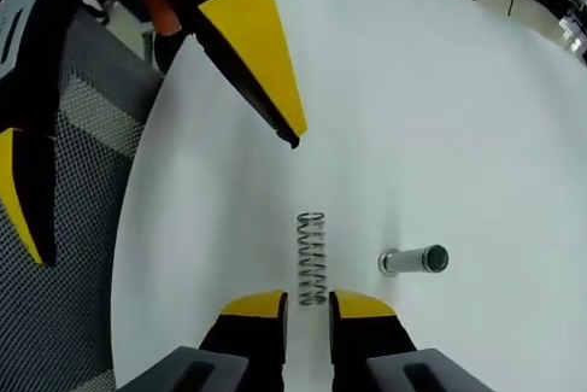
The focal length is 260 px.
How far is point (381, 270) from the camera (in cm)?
13.8
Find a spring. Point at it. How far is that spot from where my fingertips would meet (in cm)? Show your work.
Where the fingertips would meet: pixel (306, 300), depth ≈ 12.5 cm
Spring: pixel (311, 269), depth ≈ 13.7 cm
Ahead = object depth - fingertip depth = 13.7 - 12.5 = 1.2 cm
Right of the fingertips ≈ 0.3 cm
Down from the fingertips ≈ -1.4 cm
Straight-line distance = √(ahead² + right² + down²) = √(1.2² + 0.3² + (-1.4)²) = 1.9 cm
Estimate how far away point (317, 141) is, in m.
0.166
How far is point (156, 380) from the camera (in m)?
0.041
